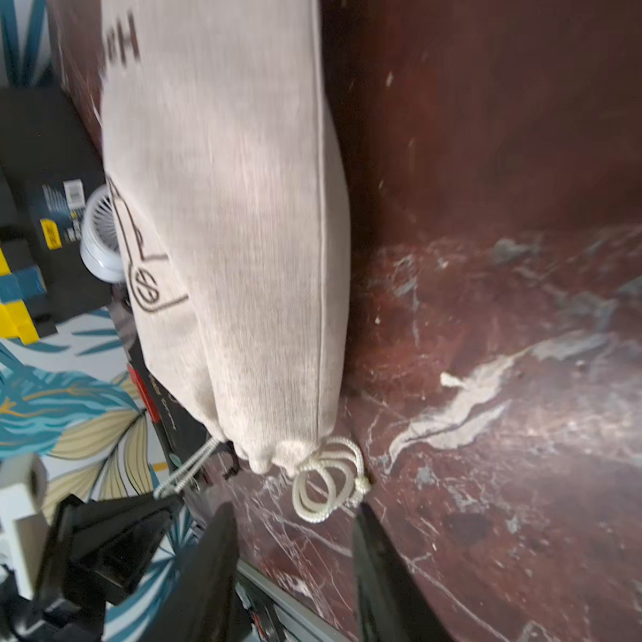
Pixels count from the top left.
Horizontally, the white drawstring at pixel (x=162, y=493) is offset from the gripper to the left.
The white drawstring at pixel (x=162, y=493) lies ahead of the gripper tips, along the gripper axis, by 14 cm.
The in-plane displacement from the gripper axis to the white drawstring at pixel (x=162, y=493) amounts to 11 cm left and 17 cm down.
